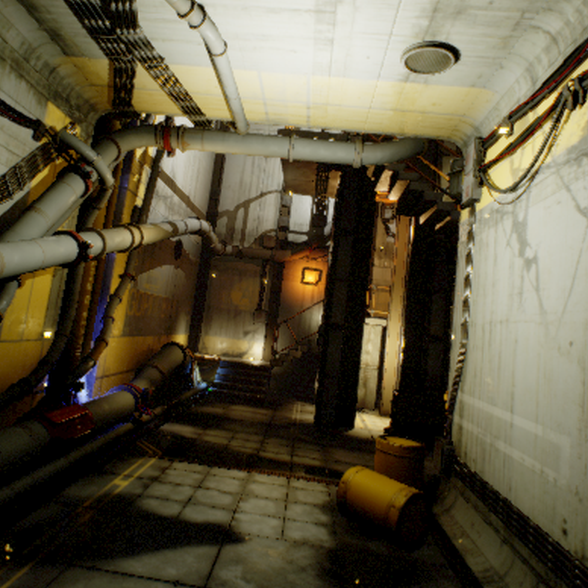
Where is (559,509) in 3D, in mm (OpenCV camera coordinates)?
(2813, 2262, 5529)

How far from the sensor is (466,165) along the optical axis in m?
9.35

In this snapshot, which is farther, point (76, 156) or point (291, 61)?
point (76, 156)

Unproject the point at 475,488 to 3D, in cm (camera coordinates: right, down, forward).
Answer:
(277, 296, 793)

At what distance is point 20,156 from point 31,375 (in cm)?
408

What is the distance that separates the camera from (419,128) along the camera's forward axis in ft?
32.1

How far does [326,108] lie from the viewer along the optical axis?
931cm

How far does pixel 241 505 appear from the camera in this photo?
7902mm

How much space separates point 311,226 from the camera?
22.3 metres

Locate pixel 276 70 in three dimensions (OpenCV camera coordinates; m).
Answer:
(-0.31, -3.88, 8.05)

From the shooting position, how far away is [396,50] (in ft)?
23.5

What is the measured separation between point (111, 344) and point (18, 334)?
4.45 meters

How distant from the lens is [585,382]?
205 inches

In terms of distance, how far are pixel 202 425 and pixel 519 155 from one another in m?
9.92

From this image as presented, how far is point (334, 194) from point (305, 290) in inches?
198

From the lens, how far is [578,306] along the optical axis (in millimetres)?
5437

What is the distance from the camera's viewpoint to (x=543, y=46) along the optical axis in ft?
21.4

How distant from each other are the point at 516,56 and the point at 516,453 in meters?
5.56

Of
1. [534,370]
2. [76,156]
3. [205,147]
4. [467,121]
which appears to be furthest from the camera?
[205,147]

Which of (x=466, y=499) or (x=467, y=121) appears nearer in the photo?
(x=466, y=499)

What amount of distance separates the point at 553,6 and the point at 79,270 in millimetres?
9536

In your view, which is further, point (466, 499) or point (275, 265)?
point (275, 265)

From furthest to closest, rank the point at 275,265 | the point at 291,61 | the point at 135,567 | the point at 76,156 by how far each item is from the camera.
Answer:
the point at 275,265 > the point at 76,156 > the point at 291,61 > the point at 135,567
